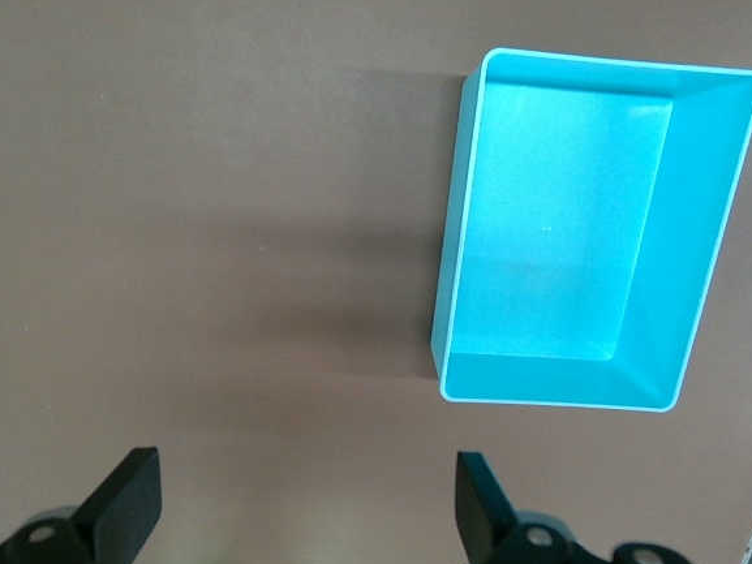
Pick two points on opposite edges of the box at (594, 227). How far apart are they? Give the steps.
Actual size ≈ 32.2 cm
Opposite edges: (573, 405), (614, 60)
Apparent size = √((614 − 573)² + (405 − 60)²) = 347 px
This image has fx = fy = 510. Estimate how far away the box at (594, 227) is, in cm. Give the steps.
Depth = focal length × actual size / apparent size = 510 × 32.2 / 347 = 47.3 cm
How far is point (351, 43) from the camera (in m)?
0.495
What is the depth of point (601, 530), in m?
0.656
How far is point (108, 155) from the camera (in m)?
0.516
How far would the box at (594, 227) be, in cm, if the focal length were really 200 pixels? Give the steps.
Depth = focal length × actual size / apparent size = 200 × 32.2 / 347 = 18.6 cm
